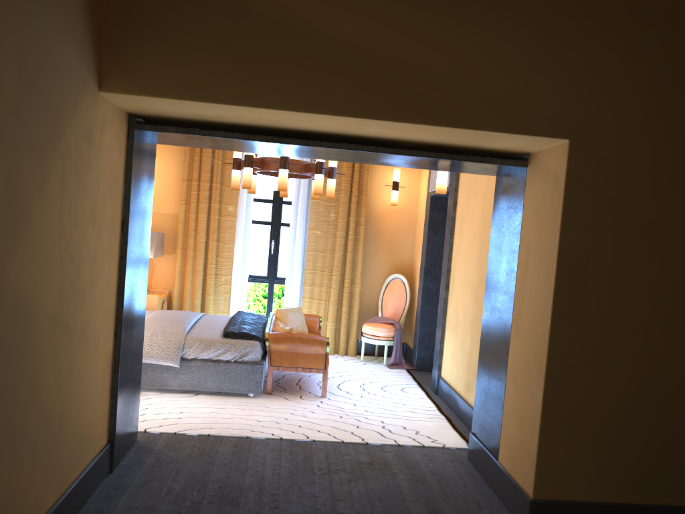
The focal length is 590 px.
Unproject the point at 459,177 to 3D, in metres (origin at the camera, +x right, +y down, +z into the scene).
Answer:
(1.21, -0.95, 6.13)

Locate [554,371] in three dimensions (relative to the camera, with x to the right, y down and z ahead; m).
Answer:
(1.18, 0.57, 3.30)

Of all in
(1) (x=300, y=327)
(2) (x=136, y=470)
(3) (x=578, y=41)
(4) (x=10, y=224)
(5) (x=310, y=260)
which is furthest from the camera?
(5) (x=310, y=260)

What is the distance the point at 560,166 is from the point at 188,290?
17.8ft

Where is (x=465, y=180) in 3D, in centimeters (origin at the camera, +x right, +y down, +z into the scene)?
(123, -89, 590)

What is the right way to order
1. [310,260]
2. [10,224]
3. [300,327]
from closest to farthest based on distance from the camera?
[10,224], [300,327], [310,260]

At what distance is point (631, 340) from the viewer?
3.32 m

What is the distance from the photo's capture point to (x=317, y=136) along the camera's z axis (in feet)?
12.4

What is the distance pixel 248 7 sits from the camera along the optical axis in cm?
304

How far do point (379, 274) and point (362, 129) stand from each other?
4711 mm

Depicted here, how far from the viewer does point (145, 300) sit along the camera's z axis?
417 centimetres

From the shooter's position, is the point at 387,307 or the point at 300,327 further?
the point at 387,307

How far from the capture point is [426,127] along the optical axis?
3.21 m

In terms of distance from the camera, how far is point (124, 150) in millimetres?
3525

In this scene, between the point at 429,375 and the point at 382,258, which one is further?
the point at 382,258

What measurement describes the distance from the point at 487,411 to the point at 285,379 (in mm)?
2733

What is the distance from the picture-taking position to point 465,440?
4.82 m

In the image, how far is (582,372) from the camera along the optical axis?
331cm

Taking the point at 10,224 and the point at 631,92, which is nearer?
the point at 10,224

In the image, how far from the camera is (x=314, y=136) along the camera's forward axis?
383cm

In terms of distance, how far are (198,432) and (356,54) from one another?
9.77 ft

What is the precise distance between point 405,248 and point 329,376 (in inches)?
90.0

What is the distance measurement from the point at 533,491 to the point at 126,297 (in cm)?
266
